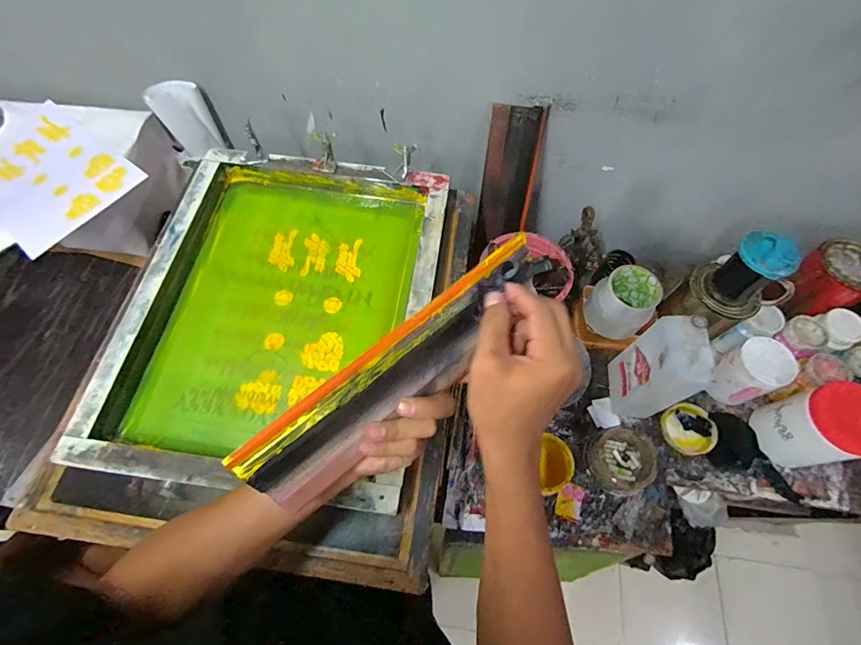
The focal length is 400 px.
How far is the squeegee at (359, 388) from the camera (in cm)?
32.4
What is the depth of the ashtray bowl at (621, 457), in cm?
63.7
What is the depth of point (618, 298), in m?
0.636
